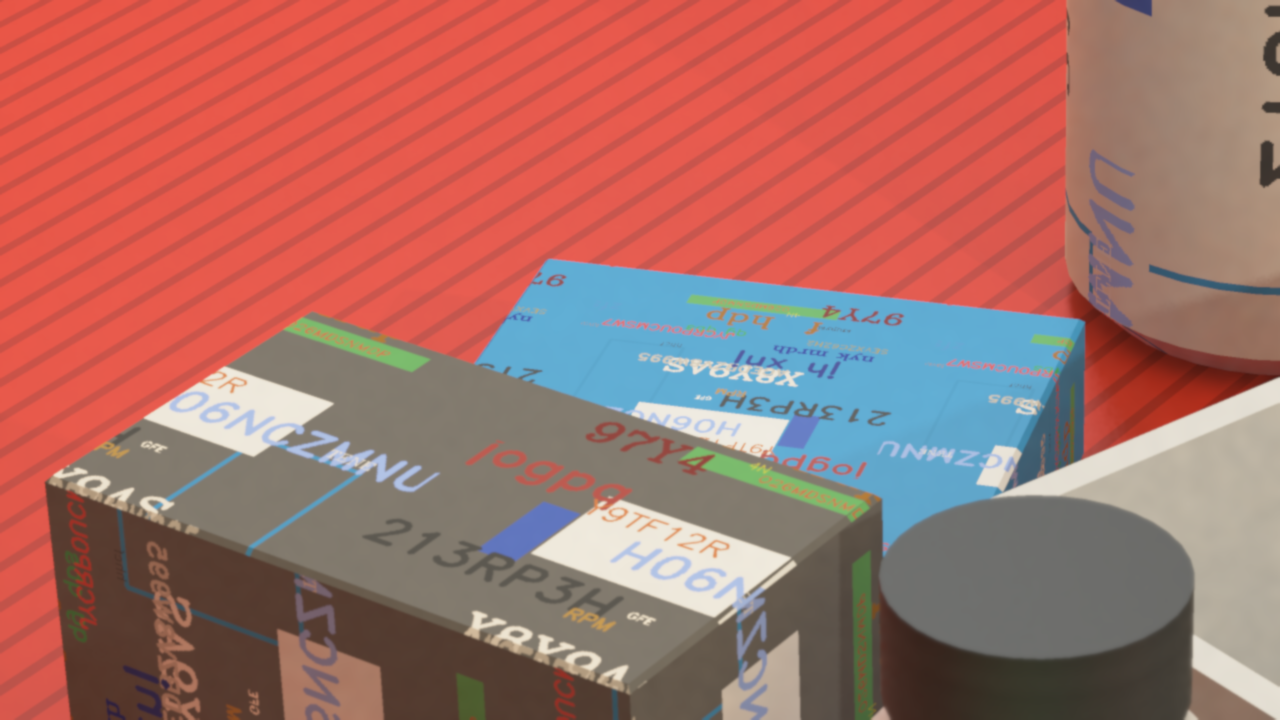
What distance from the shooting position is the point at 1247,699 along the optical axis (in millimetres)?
568

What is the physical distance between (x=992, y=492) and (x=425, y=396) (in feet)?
0.310

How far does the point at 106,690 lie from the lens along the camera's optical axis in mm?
658

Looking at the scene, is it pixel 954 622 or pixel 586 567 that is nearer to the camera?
pixel 954 622

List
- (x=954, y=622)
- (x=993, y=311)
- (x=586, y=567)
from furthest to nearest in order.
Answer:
1. (x=993, y=311)
2. (x=586, y=567)
3. (x=954, y=622)

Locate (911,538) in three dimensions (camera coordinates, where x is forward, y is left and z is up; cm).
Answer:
(47.2, -2.6, -1.7)

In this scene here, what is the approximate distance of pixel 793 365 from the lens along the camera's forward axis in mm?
745

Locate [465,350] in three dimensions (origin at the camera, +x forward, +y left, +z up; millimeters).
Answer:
(806, 29, 2)

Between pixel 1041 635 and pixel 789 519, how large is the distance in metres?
0.175

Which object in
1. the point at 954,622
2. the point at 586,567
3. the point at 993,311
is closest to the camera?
the point at 954,622

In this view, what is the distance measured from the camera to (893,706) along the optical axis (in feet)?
1.530

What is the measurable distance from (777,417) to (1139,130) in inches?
3.34

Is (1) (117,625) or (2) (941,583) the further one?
(1) (117,625)

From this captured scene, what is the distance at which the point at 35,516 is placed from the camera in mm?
763

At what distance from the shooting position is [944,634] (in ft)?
1.498

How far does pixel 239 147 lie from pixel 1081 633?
1.441 ft

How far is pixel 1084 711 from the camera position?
1.495 ft

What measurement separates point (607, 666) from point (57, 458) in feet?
0.658

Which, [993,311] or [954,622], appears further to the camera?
[993,311]

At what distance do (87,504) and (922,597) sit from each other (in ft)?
0.679

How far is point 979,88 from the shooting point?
886 mm

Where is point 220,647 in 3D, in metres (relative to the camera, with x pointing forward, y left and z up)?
(0.640, 0.055, -0.038)

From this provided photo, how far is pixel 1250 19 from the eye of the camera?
2.470ft
